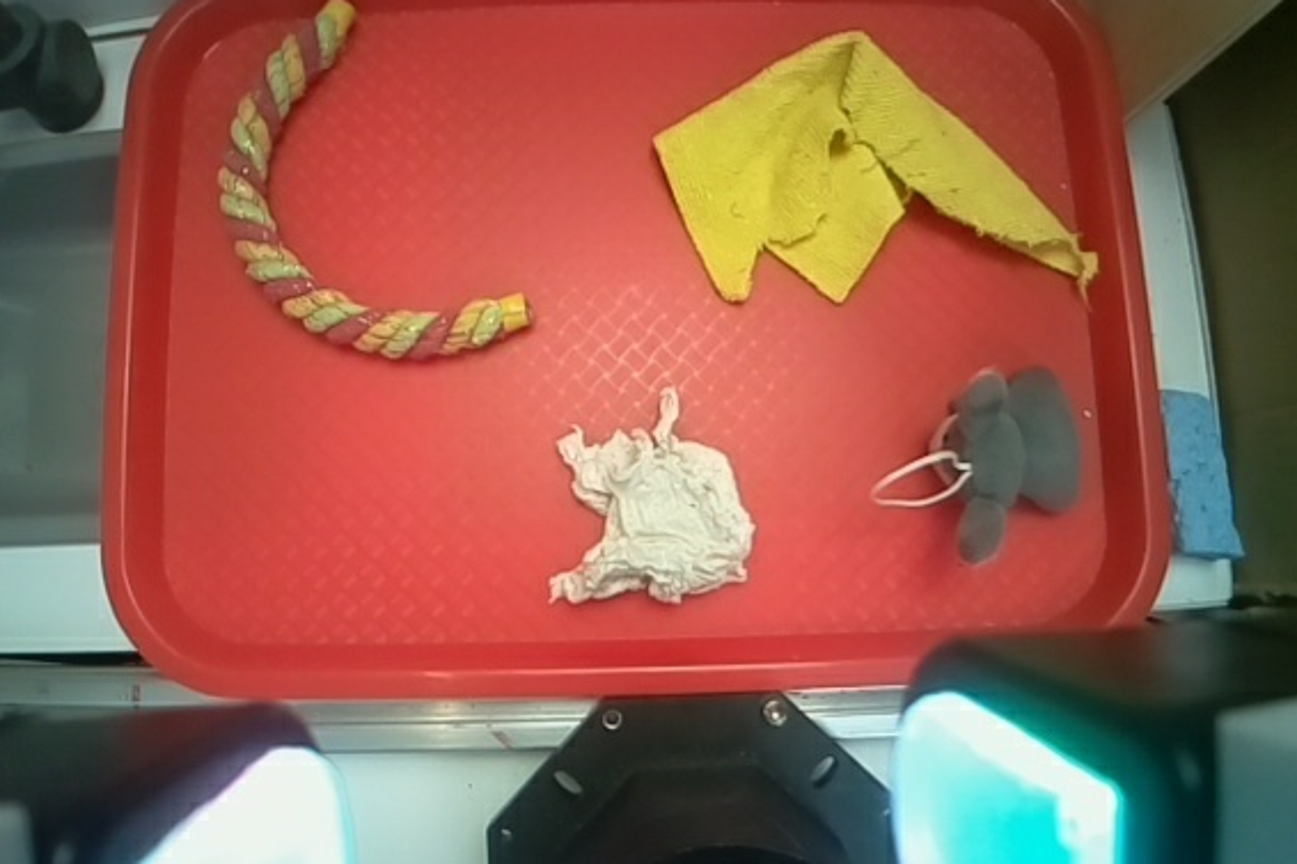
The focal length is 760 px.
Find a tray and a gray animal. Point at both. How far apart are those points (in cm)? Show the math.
Tray: at (390, 610), depth: about 29.4 cm
Gray animal: at (1007, 452), depth: about 26.3 cm
Difference across the image: about 23.4 cm
Depth difference = 29.4 - 26.3 = 3.1 cm
Distance = sqrt(difference across the image^2 + depth difference^2) = sqrt(23.4^2 + 3.1^2) = 23.6 cm
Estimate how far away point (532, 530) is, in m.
0.297
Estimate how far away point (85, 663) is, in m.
0.297
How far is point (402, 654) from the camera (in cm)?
29.0
